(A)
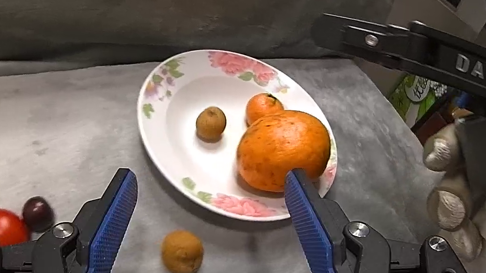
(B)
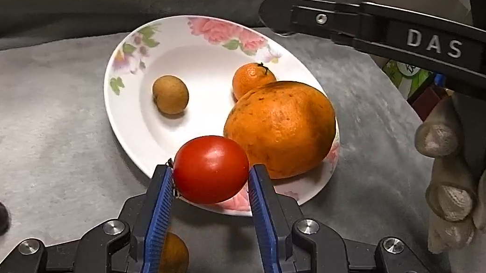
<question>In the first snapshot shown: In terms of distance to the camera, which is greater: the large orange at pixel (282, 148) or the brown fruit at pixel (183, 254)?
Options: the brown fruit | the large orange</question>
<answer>the large orange</answer>
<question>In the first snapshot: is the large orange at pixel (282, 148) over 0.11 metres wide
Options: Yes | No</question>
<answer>No</answer>
